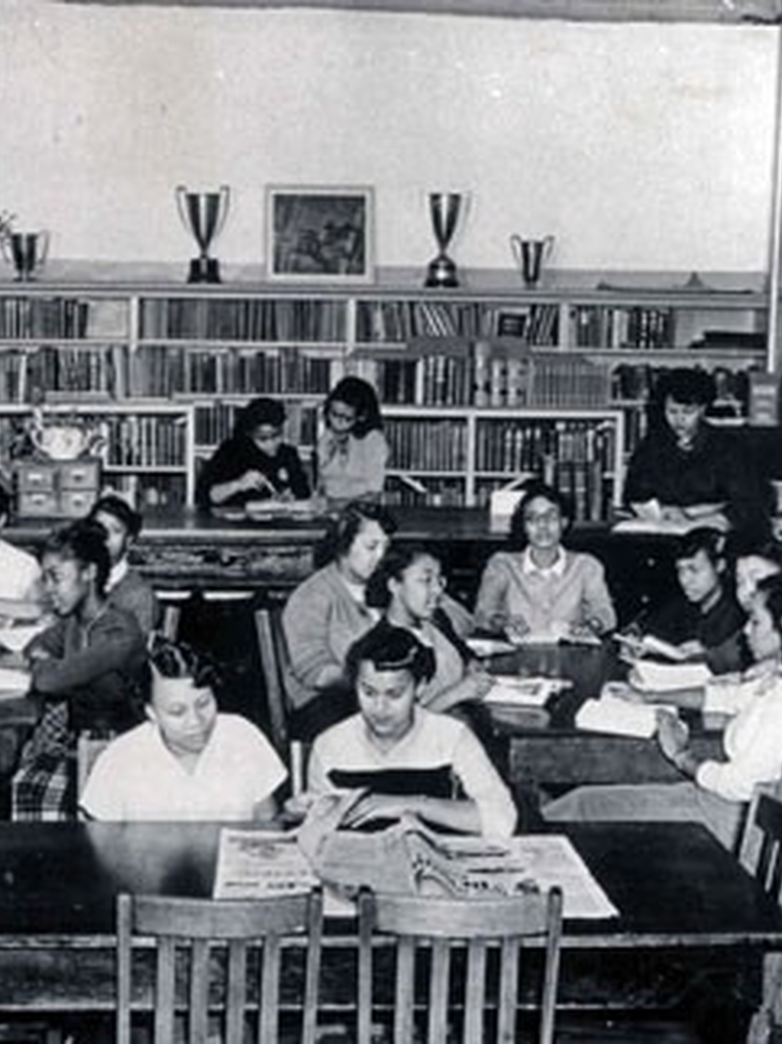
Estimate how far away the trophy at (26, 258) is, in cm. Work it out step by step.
Endpoints: (26, 231), (26, 280)
Physical size ≈ 26.8 cm
Size in pixels = 280 - 231 = 49 px
Focal length ≈ 1860 px
Distance from the camera = focal length * physical size / size in pixels = 1860 * 26.8 / 49 = 1017.3 cm
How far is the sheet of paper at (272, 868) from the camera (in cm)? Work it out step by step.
Endpoints: (213, 878), (318, 878)
Physical size ≈ 19.9 cm
Size in pixels = 318 - 213 = 105 px
Distance from the camera = focal length * physical size / size in pixels = 1860 * 19.9 / 105 = 352.5 cm
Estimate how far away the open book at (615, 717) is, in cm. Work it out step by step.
Endpoints: (576, 712), (656, 722)
Physical size ≈ 21.4 cm
Size in pixels = sqrt((656 - 576)^2 + (722 - 712)^2) = 81 px
Distance from the camera = focal length * physical size / size in pixels = 1860 * 21.4 / 81 = 491.4 cm
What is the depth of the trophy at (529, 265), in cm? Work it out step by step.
Endpoints: (532, 237), (532, 289)
Physical size ≈ 29.0 cm
Size in pixels = 289 - 237 = 52 px
Distance from the camera = focal length * physical size / size in pixels = 1860 * 29.0 / 52 = 1037.3 cm
